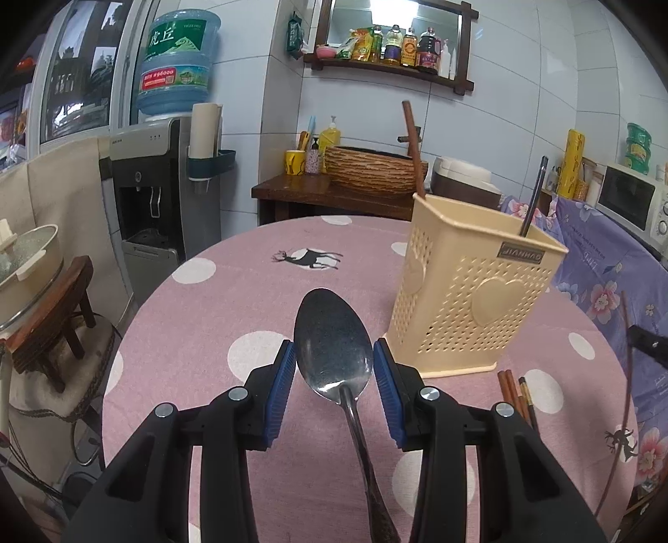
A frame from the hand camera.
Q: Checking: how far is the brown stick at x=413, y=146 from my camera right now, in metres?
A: 0.179 metres
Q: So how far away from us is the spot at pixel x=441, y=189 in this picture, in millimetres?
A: 716 millimetres
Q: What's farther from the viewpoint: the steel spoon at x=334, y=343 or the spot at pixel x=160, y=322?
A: the spot at pixel x=160, y=322
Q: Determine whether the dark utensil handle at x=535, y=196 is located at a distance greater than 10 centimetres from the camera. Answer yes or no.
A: yes
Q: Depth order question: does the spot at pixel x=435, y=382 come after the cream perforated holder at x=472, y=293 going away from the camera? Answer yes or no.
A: yes
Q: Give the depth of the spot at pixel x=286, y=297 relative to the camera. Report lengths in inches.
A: 12.3 inches
